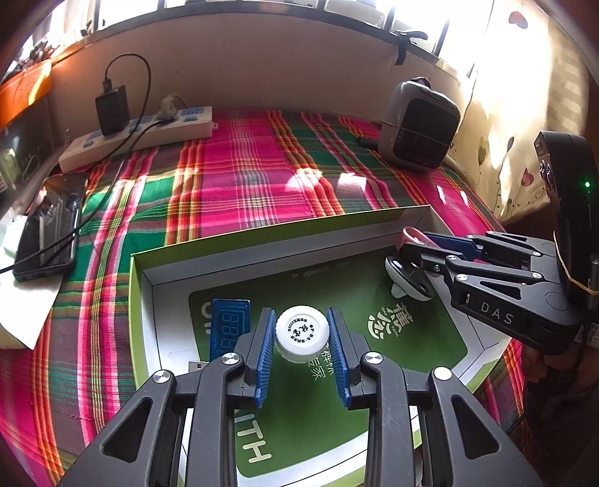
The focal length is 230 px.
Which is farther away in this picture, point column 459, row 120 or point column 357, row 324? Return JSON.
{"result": "point column 459, row 120"}
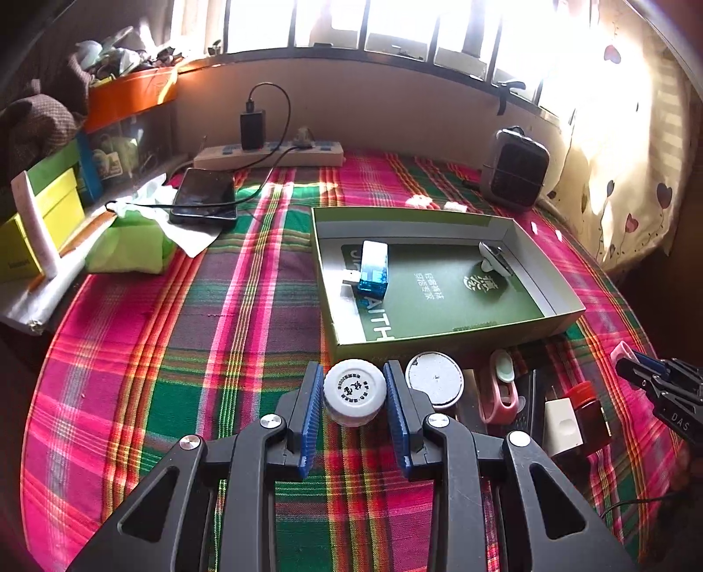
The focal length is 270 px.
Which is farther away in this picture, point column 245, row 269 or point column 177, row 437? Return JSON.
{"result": "point column 245, row 269"}
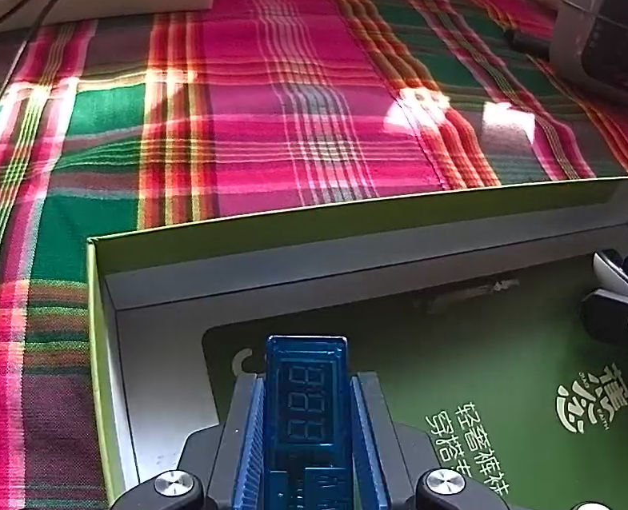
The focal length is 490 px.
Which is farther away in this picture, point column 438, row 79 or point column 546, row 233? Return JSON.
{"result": "point column 438, row 79"}
